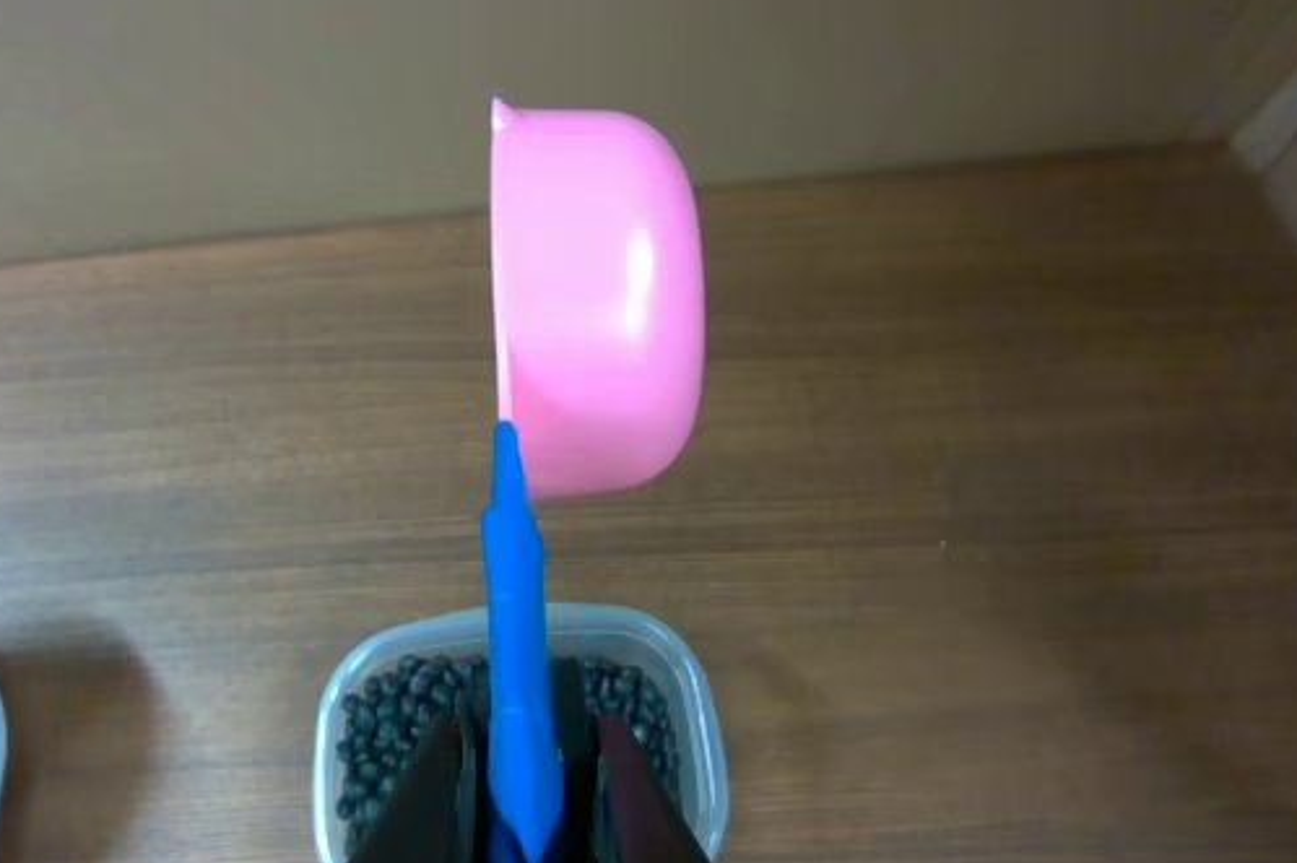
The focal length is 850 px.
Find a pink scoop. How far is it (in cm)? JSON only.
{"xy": [599, 276], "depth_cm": 13.0}
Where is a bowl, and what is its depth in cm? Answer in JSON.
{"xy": [614, 632], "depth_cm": 34.9}
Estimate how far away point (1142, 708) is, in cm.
39.1
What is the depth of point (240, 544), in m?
0.457
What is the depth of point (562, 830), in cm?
7.5
